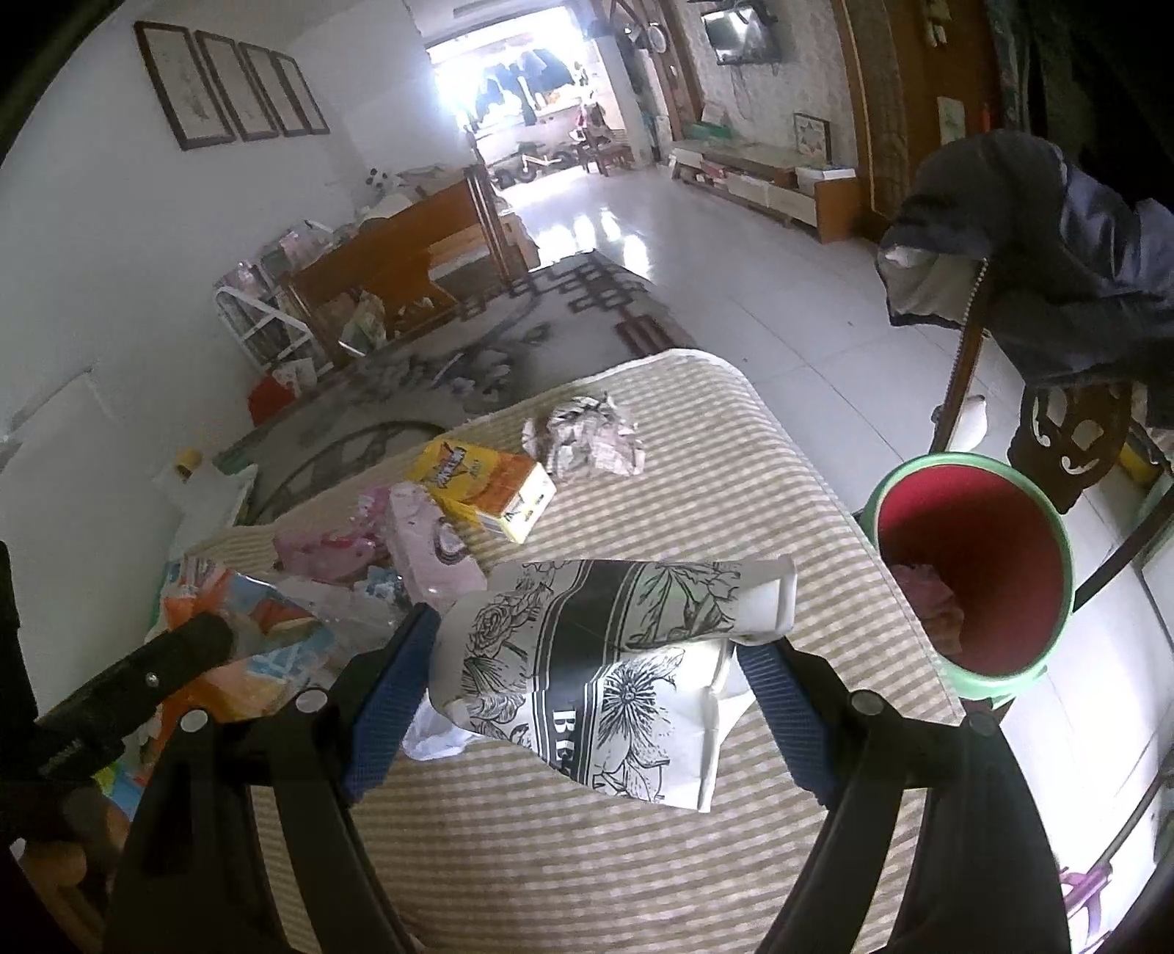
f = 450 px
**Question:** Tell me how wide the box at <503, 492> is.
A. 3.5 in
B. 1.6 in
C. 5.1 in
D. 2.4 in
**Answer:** D.

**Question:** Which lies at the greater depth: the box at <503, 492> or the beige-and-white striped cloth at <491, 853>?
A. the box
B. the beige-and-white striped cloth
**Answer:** A.

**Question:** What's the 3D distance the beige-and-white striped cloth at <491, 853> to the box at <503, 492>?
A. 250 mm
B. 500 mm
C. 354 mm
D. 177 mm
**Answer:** A.

